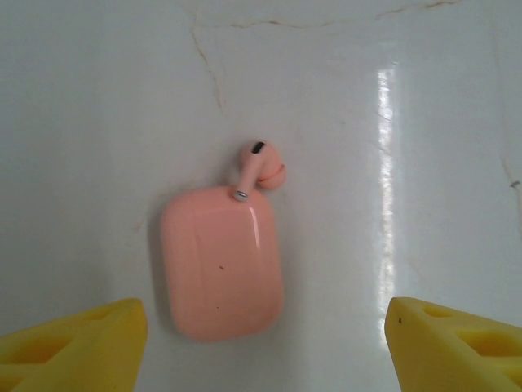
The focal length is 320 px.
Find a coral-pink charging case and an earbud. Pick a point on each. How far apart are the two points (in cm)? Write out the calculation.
Coral-pink charging case: pixel (220, 240), depth ≈ 11.7 cm
Earbud: pixel (263, 169), depth ≈ 12.6 cm
Gap across the image ≈ 3.1 cm
Depth gap = 12.6 - 11.7 = 0.9 cm
Distance = sqrt(gap across the image^2 + depth gap^2) = sqrt(3.1^2 + 0.9^2) = 3.2 cm
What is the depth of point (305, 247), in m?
0.142
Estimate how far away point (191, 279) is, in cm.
11.7
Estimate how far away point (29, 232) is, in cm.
13.3
